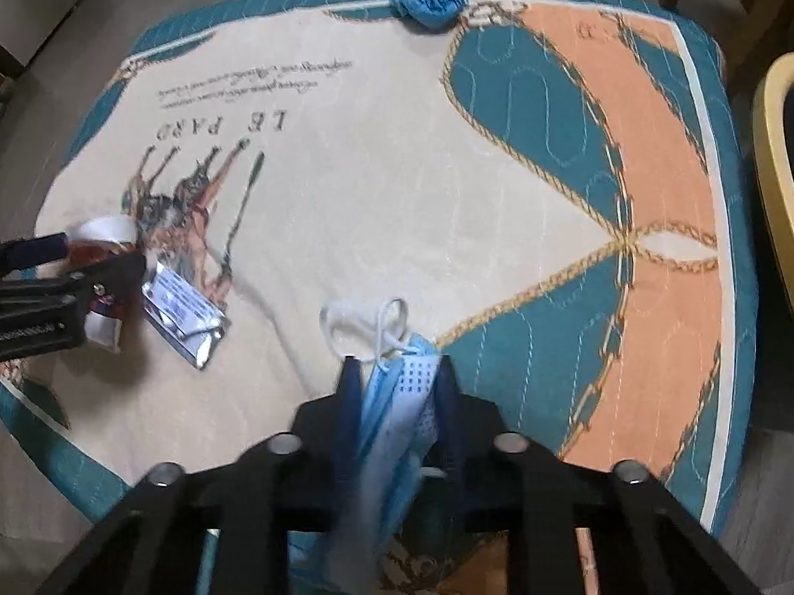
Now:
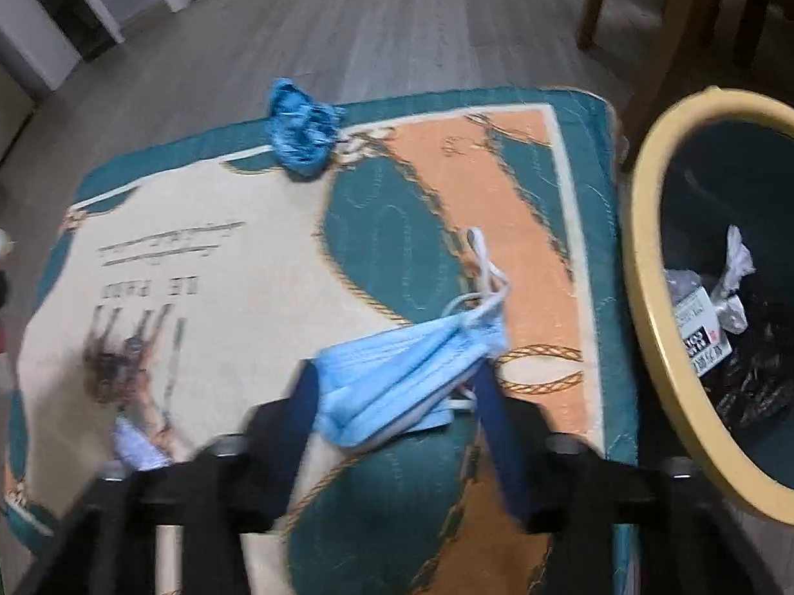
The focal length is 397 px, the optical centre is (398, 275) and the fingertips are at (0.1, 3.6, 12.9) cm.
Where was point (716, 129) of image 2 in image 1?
out of view
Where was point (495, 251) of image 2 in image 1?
[636, 128]
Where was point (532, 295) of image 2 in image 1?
[672, 175]
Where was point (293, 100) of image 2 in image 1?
out of view
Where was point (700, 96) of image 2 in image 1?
out of view
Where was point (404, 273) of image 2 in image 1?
[544, 129]
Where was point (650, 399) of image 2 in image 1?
[768, 305]
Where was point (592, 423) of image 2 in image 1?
[726, 311]
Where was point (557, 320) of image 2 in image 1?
[695, 204]
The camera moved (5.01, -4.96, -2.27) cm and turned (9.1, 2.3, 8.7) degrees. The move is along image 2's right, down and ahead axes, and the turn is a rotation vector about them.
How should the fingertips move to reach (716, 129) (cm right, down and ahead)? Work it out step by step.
Same point in image 1: out of view, so can't triangulate
Estimated depth ≈ 17.6 cm
Right of the camera ≈ 20.0 cm
Down from the camera ≈ -9.2 cm
From the fingertips = (right, down, depth) - fingertips = (20.0, -9.2, 17.6) - (0.1, 3.6, 12.9) = (19.9, -12.8, 4.7) cm
Between the fingers? no
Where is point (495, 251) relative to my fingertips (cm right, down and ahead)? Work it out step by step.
Same point in image 1: (636, 128)
Lens distortion: too large to triangulate
Estimated depth ≈ 19.6 cm
Right of the camera = (x - centre x) × depth / focal length = (495 - 398) × 19.6 / 397 = 4.8 cm
Down from the camera = (y - centre y) × depth / focal length = (251 - 275) × 19.6 / 397 = -1.2 cm
From the fingertips = (right, down, depth) - fingertips = (4.8, -1.2, 19.6) - (0.1, 3.6, 12.9) = (4.7, -4.8, 6.7) cm
Between the fingers? no
